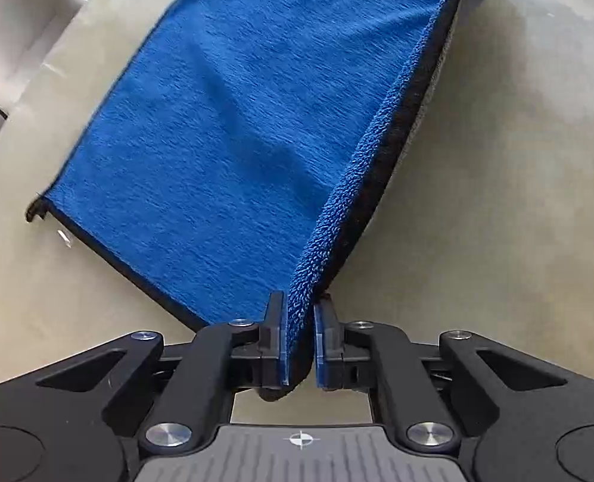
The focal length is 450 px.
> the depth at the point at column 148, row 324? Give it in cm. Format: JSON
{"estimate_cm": 27.0}
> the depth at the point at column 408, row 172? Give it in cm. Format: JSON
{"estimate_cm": 22.7}
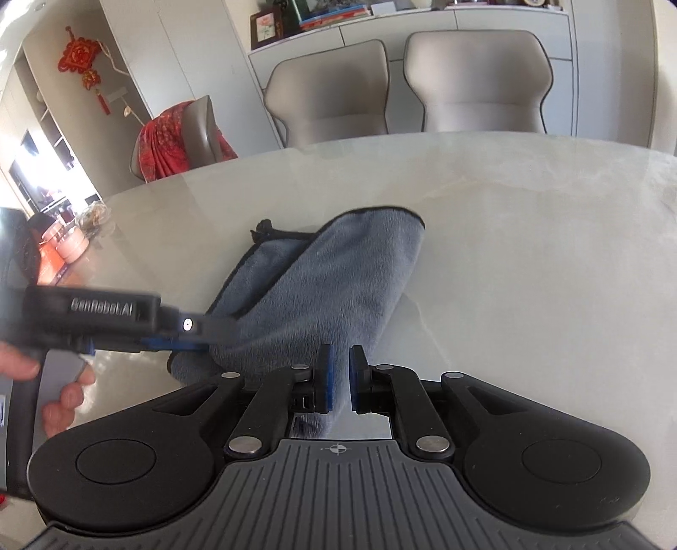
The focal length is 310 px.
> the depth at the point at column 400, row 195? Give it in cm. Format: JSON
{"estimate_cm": 34.2}
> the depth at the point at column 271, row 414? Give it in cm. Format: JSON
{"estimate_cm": 7.1}
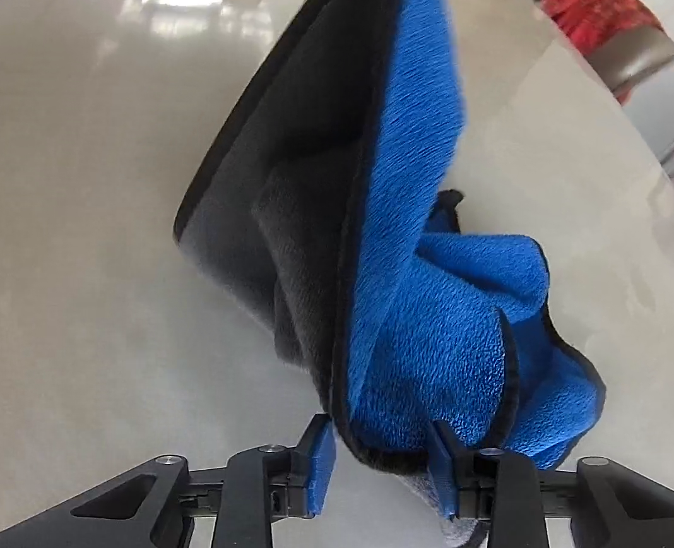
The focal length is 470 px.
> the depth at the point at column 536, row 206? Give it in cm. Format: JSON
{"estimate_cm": 38.2}
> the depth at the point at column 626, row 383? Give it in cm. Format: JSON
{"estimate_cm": 30.7}
